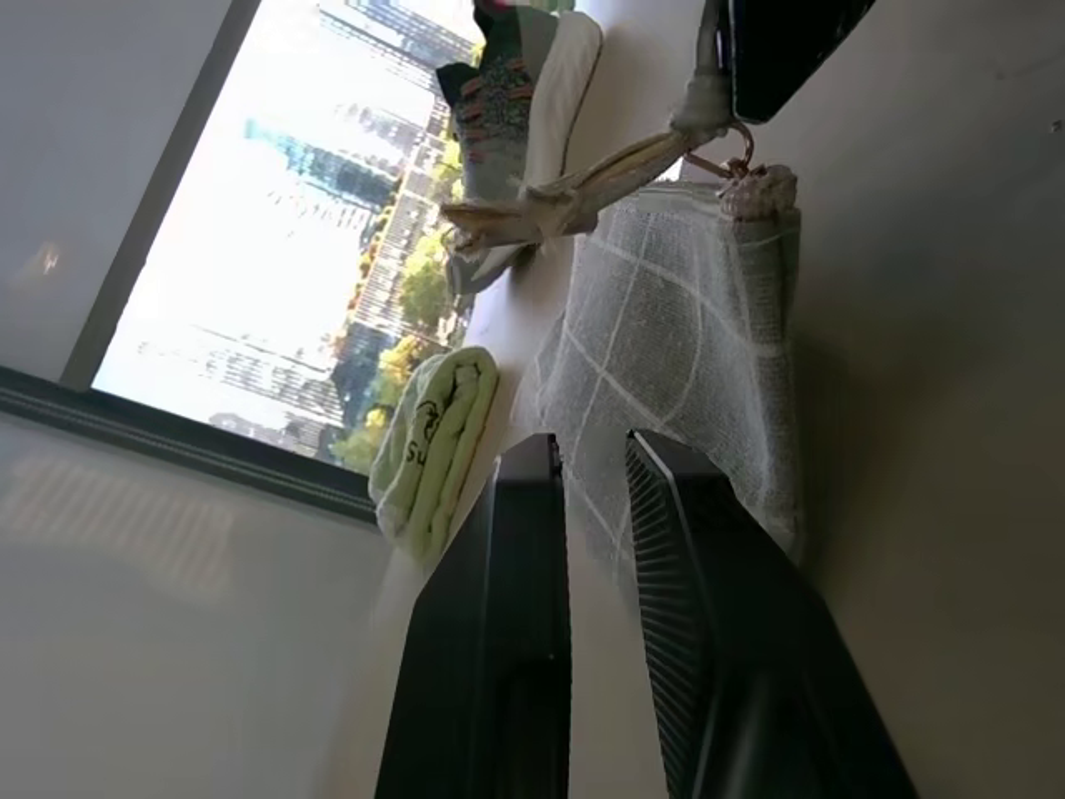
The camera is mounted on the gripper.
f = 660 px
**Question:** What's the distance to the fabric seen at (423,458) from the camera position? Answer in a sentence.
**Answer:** From the viewpoint of this photo, the fabric seen at (423,458) is 16.8 inches away.

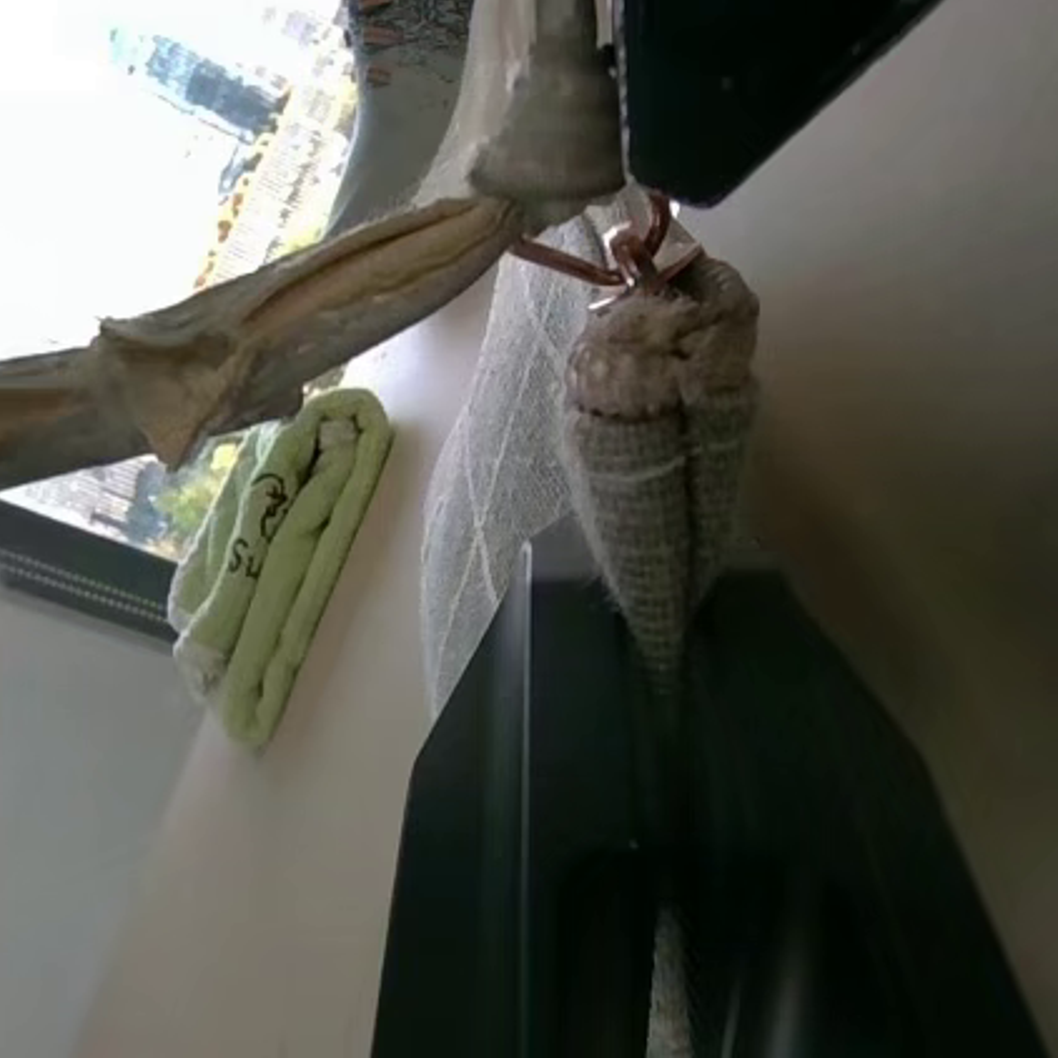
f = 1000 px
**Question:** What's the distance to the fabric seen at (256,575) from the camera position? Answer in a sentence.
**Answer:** From the viewpoint of this photo, the fabric seen at (256,575) is 15.7 inches away.

